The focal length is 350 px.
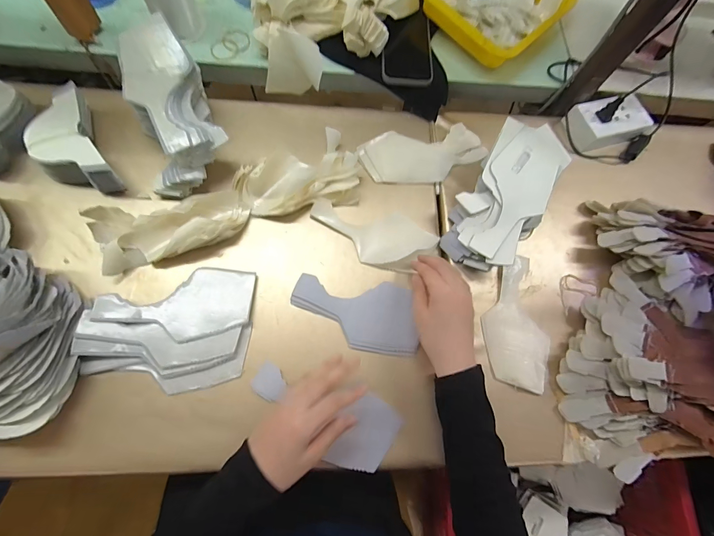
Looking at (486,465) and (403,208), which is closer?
(486,465)

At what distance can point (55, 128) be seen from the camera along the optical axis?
1.477 ft

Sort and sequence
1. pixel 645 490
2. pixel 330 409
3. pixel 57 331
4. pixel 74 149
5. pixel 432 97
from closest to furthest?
pixel 330 409, pixel 57 331, pixel 74 149, pixel 432 97, pixel 645 490

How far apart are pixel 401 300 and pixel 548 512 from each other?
528 millimetres

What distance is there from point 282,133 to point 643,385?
0.586 meters

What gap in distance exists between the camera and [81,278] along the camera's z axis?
0.444m

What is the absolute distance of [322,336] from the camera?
0.447 m

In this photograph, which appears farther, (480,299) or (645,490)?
(645,490)

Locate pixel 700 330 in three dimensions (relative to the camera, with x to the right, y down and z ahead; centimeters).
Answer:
(50.2, 9.1, 50.5)

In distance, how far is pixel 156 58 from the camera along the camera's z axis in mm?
445

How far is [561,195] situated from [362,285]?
361mm

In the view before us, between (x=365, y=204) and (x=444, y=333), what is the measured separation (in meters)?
0.226

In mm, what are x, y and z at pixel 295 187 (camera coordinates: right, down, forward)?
(-85, -112, 483)

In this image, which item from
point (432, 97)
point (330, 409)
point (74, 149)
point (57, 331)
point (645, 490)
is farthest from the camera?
point (645, 490)

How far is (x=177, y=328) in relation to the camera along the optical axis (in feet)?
1.387

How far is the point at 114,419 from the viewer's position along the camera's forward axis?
40.1 cm

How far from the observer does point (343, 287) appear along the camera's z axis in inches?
18.64

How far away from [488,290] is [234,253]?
35.7 cm

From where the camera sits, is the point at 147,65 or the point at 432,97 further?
the point at 432,97

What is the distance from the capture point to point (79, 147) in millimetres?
438

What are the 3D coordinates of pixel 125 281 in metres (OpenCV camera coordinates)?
(-0.299, 0.018, 0.447)

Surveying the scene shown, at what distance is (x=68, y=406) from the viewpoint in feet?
1.300

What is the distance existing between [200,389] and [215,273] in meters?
0.144
